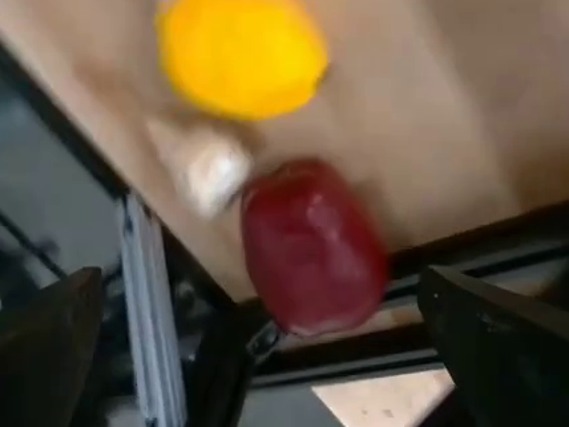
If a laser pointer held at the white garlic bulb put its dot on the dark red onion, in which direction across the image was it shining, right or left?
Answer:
right
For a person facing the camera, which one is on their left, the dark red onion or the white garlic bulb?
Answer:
the dark red onion
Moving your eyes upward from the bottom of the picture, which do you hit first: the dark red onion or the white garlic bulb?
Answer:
the dark red onion
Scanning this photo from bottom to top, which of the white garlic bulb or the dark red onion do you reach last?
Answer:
the white garlic bulb
